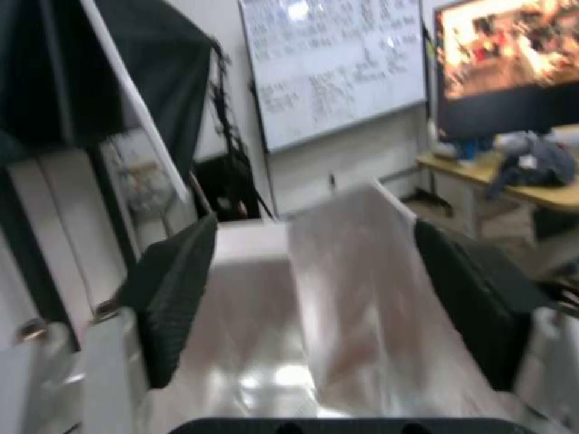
<question>In this picture, how far from the camera is the spot at <377, 80>? Use a full sentence.</question>
<answer>The estimated depth of the spot at <377, 80> from the camera is 246 centimetres.</answer>
<question>How far is the spot at <297, 145> from me, looking through this camera? Use a full sentence.</question>
<answer>Looking through the camera, the spot at <297, 145> is about 244 centimetres away.</answer>
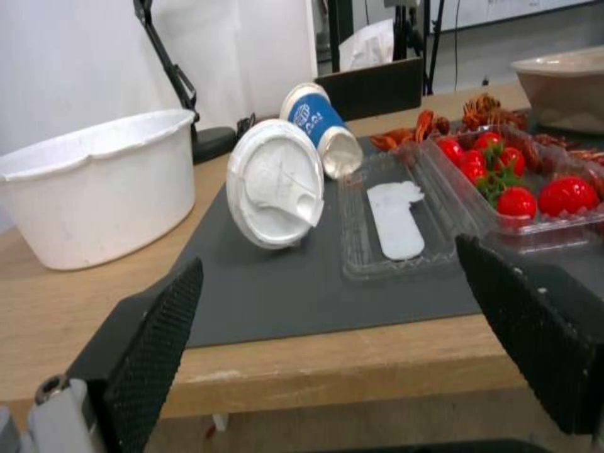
<question>In this picture, how far from the camera is the spot at <215, 182>? Use a full sentence.</question>
<answer>The estimated depth of the spot at <215, 182> from the camera is 50 centimetres.</answer>
<question>How far is the spot at <370, 345> from me, looking through this camera? Use a full sentence.</question>
<answer>Looking through the camera, the spot at <370, 345> is about 19 centimetres away.</answer>
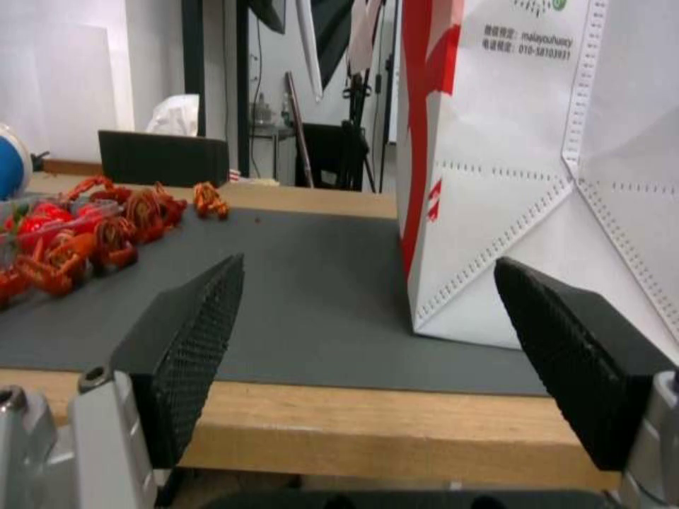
<question>In this picture, how far from the camera is the spot at <285, 472>? Use a full sentence.</question>
<answer>The estimated depth of the spot at <285, 472> from the camera is 18 centimetres.</answer>
<question>How far is the spot at <646, 170> from me, looking through this camera? Use a full sentence.</question>
<answer>Looking through the camera, the spot at <646, 170> is about 22 centimetres away.</answer>
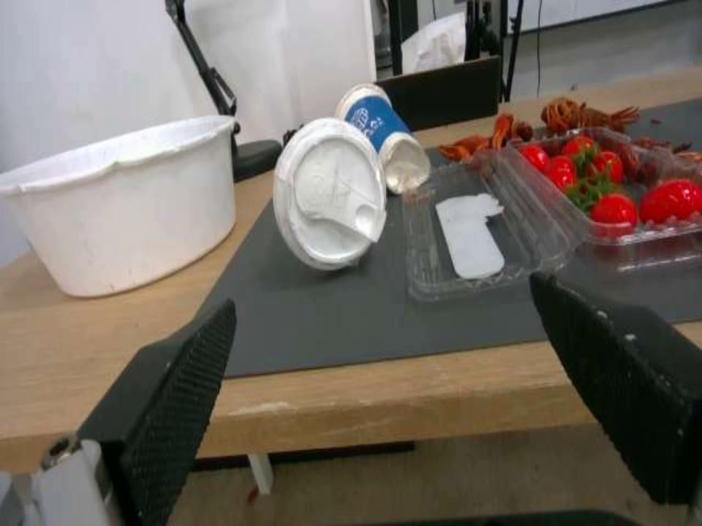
<question>In this picture, how far from the camera is the spot at <433, 109>? Use a full sentence.</question>
<answer>The estimated depth of the spot at <433, 109> from the camera is 66 centimetres.</answer>
<question>How far is the spot at <122, 466> from me, looking through this camera? Use a full sentence.</question>
<answer>Looking through the camera, the spot at <122, 466> is about 7 centimetres away.</answer>
